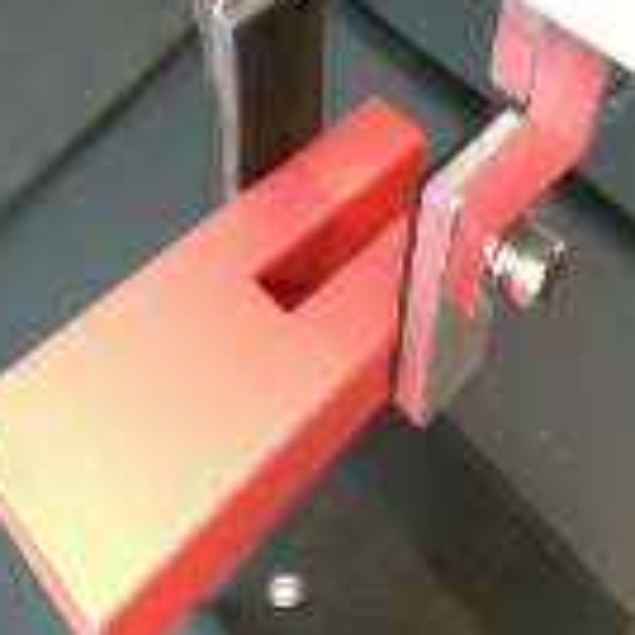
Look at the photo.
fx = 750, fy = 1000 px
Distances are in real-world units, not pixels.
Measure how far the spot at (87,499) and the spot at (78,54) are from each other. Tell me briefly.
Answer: Estimated: 33.4 cm.
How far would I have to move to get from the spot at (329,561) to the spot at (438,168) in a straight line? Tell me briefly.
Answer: ~19.3 cm
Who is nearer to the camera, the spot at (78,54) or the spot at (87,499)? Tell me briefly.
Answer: The spot at (87,499) is closer.
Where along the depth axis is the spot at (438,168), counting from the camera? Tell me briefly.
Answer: The camera is 11.7 cm from the spot at (438,168).
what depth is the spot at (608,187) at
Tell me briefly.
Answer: It's 33.6 cm away.
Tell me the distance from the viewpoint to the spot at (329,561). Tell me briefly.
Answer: About 28.8 cm from the camera.
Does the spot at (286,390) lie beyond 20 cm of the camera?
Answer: no
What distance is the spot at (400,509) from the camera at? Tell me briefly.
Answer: 28.8 cm or so.
